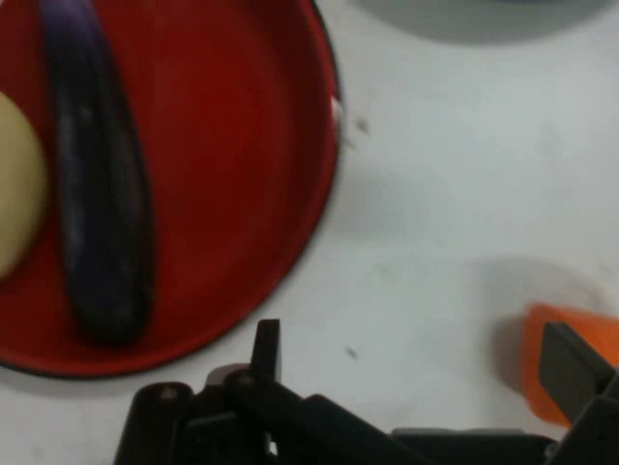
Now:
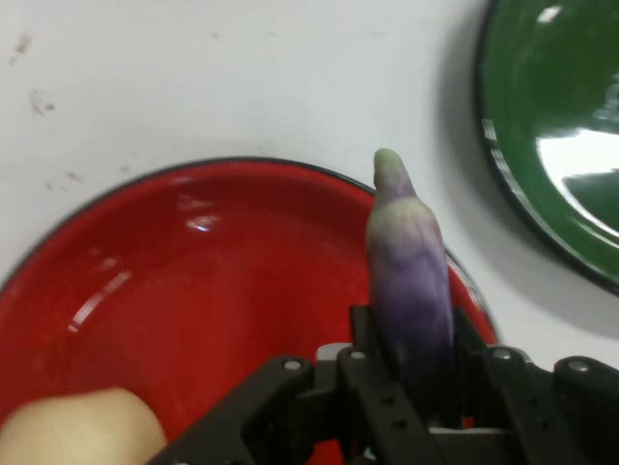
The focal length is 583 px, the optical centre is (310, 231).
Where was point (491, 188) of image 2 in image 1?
out of view
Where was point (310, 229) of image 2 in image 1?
out of view
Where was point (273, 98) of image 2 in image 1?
out of view
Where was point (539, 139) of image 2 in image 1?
out of view
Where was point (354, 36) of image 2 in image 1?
out of view
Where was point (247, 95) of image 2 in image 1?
out of view
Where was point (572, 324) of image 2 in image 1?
[406, 32]
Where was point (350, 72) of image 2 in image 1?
out of view
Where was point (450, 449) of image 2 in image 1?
on the gripper
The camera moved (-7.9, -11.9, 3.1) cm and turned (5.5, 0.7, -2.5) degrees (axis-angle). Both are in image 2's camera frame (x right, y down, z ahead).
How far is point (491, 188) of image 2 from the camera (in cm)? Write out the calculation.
In image 1: out of view, so can't triangulate
Estimated depth ≈ 30.5 cm
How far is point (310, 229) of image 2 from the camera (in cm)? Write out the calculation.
In image 1: out of view, so can't triangulate
Estimated depth ≈ 29.4 cm
